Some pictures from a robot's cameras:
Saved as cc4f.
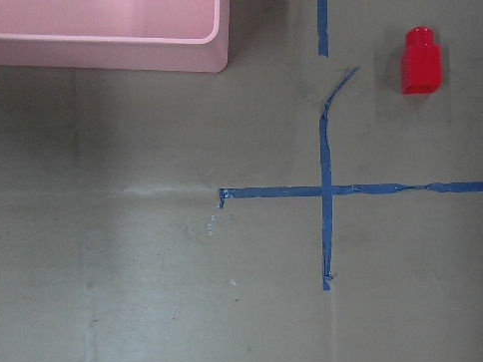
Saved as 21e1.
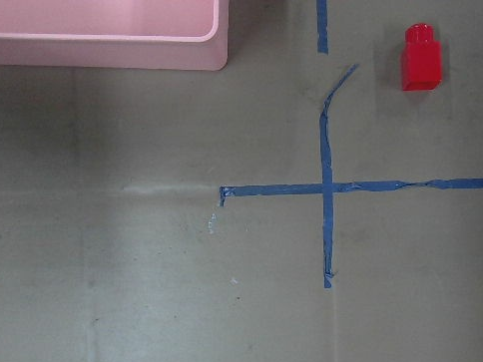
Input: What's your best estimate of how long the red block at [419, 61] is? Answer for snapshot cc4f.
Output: About 6.3cm.
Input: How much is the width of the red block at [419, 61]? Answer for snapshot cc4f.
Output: About 3.7cm.
